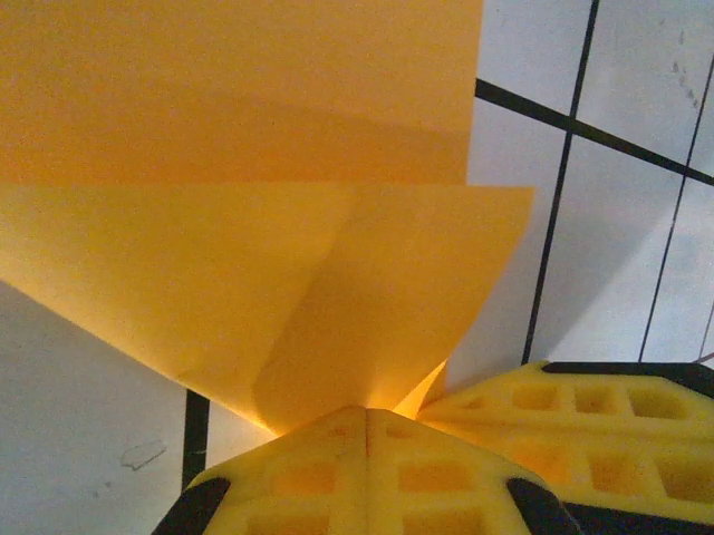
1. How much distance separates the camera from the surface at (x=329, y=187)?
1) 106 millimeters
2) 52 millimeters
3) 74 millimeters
3
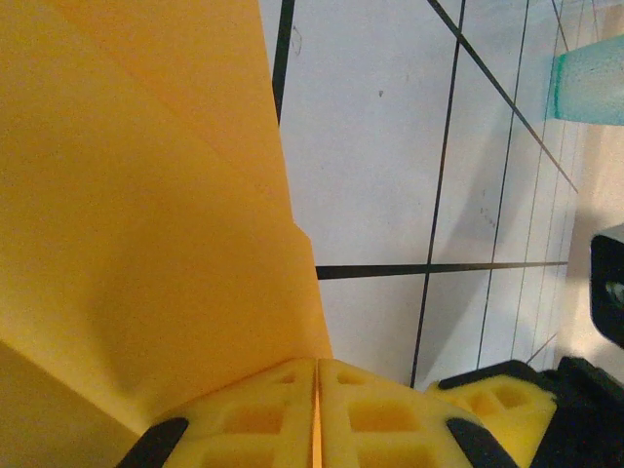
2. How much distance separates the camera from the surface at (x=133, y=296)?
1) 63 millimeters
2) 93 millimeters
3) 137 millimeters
1
